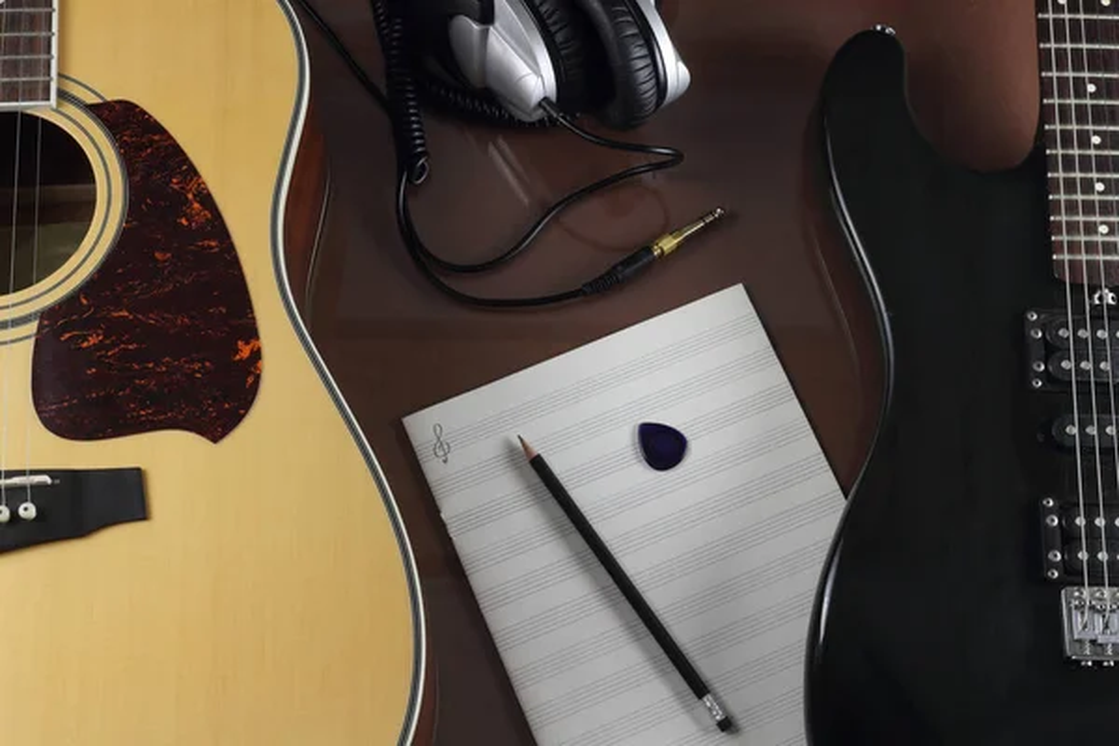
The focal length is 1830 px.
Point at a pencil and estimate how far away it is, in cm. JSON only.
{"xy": [625, 586], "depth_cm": 94.1}
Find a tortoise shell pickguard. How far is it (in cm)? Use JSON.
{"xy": [151, 310], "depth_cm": 88.2}
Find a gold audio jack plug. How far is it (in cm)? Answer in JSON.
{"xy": [649, 254], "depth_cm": 101.1}
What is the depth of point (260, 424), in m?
0.866
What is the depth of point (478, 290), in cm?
101.5
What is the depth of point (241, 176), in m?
0.911
